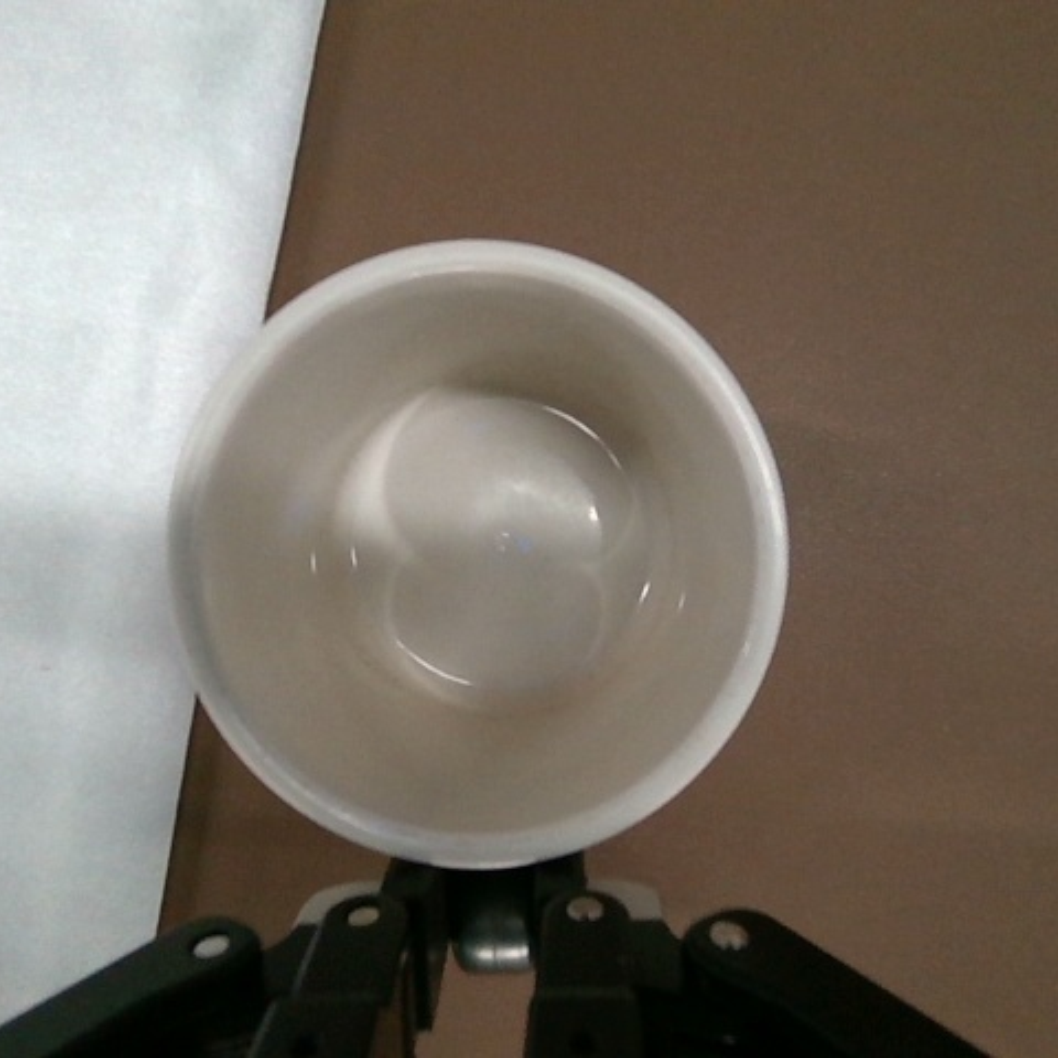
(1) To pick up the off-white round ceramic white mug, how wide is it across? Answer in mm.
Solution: roughly 95mm
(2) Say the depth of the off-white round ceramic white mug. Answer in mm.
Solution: roughly 196mm
